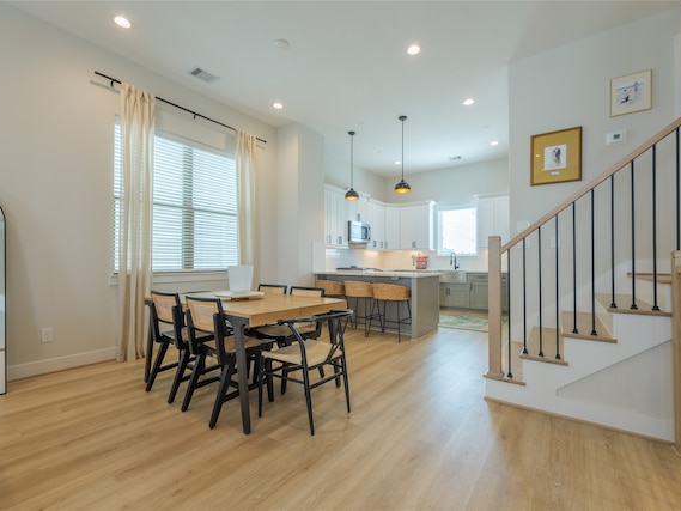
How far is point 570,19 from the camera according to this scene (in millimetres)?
2834

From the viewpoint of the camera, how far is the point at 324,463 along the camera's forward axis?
1.69 meters

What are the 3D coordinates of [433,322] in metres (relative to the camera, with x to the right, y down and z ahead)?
(1.42, 1.02, 4.83)

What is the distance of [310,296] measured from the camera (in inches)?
116

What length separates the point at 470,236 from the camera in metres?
7.22

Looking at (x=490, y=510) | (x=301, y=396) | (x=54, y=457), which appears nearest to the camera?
(x=490, y=510)

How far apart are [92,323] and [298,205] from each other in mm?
2967

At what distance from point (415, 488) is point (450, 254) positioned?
6464 millimetres

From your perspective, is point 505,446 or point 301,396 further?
point 301,396

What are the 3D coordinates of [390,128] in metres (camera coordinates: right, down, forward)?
(0.84, -2.12, 5.32)

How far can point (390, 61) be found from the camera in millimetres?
3494

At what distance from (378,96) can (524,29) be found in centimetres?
179

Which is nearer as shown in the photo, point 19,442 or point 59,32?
point 19,442

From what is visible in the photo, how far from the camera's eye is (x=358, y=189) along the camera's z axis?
296 inches

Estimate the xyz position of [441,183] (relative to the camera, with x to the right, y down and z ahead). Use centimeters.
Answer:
(242, -173, 764)

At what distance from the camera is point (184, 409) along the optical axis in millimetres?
2267

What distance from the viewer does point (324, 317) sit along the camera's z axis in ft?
6.78

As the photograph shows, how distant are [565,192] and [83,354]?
509 centimetres

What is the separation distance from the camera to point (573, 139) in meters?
3.12

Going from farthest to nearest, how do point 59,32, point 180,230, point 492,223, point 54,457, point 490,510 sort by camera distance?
point 492,223 > point 180,230 > point 59,32 > point 54,457 > point 490,510

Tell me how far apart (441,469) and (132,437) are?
1809 mm

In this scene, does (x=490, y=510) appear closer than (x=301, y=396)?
Yes

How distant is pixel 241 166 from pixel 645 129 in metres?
4.55
